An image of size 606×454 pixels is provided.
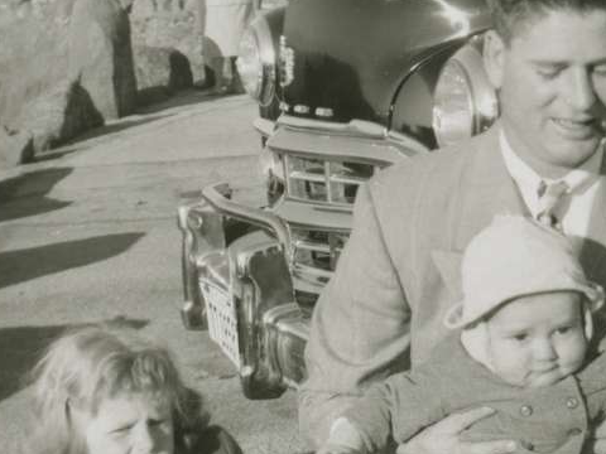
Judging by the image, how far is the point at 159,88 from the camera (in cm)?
1210

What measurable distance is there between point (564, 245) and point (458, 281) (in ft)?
0.86

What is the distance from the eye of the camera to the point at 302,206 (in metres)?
3.35

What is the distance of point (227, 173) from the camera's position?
7.44m

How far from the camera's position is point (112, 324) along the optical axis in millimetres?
4757

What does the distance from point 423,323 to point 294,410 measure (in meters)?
1.76

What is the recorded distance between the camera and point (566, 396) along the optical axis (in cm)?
197

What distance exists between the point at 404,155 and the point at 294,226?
454 mm

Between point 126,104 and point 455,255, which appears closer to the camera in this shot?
point 455,255

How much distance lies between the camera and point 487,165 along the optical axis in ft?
7.36

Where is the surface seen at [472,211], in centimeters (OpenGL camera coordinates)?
(32, 3, -222)

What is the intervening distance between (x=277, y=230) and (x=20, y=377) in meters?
1.48

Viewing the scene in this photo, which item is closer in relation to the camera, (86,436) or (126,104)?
(86,436)

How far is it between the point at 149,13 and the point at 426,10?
1701cm

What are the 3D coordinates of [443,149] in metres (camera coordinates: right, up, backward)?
(0.29, 0.16, -2.37)

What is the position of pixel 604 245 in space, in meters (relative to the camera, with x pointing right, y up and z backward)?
(0.56, -0.04, -2.16)

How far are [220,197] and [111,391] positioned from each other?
139 centimetres

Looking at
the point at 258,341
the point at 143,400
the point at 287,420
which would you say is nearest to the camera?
the point at 143,400

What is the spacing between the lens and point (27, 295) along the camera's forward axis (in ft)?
17.3

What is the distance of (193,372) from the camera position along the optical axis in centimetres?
436

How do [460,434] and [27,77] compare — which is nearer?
[460,434]

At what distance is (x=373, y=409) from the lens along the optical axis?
2.15 meters

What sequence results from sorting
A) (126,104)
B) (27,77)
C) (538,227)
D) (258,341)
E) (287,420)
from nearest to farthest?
(538,227) < (258,341) < (287,420) < (126,104) < (27,77)
